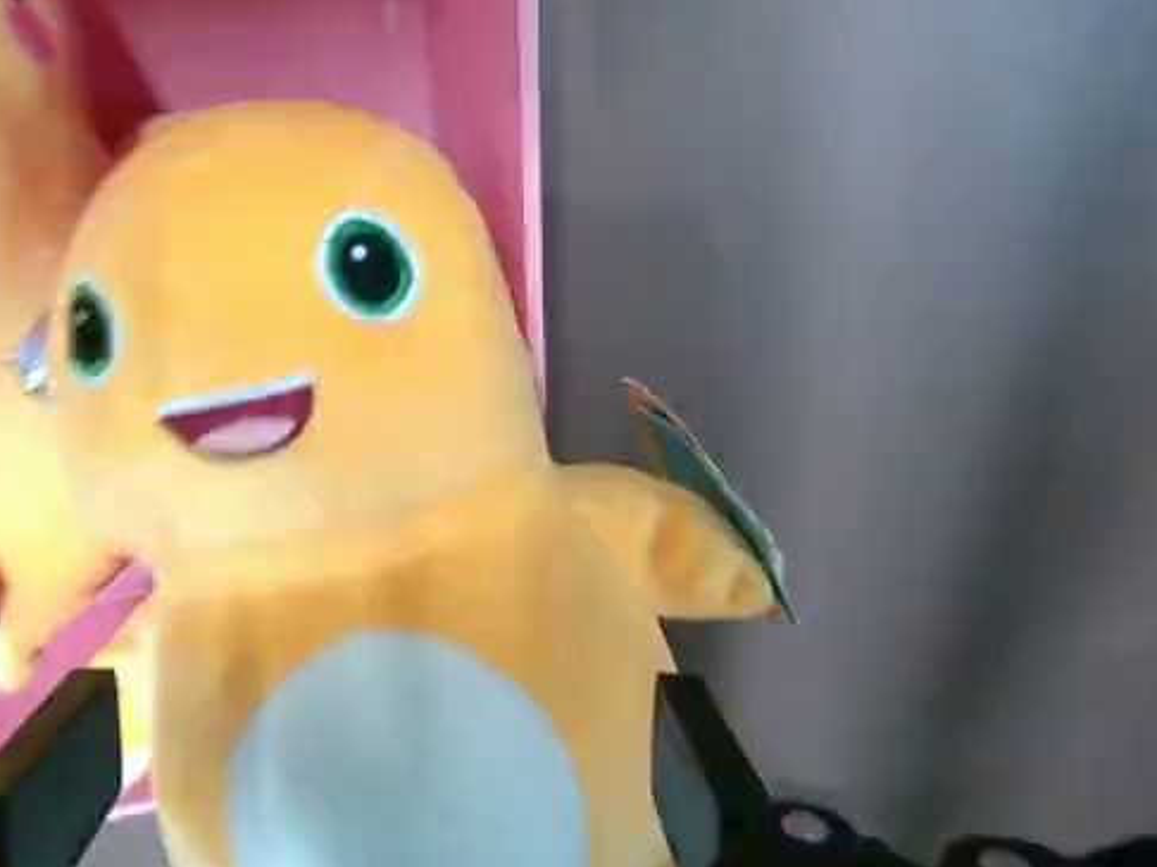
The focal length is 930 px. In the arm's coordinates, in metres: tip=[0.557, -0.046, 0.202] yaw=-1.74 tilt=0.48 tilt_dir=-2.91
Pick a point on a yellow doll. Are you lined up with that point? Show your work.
Yellow doll: pixel (408, 651)
Spot straight below the gripper: (362, 517)
Offset right in the picture: about 0.007 m
Offset up in the picture: about -0.027 m
Picture right, in the arm's axes = (cos(yaw), sin(yaw)) = (cos(-1.74), sin(-1.74)) = (-0.168, -0.986)
Picture up, in the arm's axes = (-sin(yaw), cos(yaw)) = (0.986, -0.168)
Move = offset right * picture right + offset up * picture up = 0.007 * (-0.168, -0.986) + (-0.027) * (0.986, -0.168) = (-0.028, -0.002) m
Target = tip + move = (0.557, -0.046) + (-0.028, -0.002) = (0.529, -0.048) m
Distance to move = sqrt((-0.028)^2 + (-0.002)^2) = 0.028 m
Lined up (within 0.02 m)? 0.028 >= 0.02, so no
